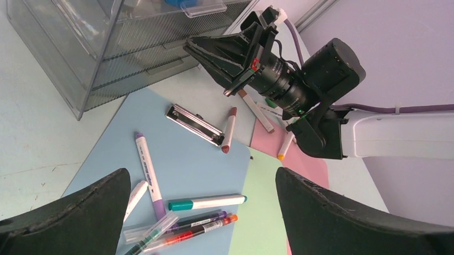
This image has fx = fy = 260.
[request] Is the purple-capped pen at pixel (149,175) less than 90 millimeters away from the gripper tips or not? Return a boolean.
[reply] False
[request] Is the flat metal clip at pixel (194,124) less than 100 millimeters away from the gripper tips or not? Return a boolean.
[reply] False
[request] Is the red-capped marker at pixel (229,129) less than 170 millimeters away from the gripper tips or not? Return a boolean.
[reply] False
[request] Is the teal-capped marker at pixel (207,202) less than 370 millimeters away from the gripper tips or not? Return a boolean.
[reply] True
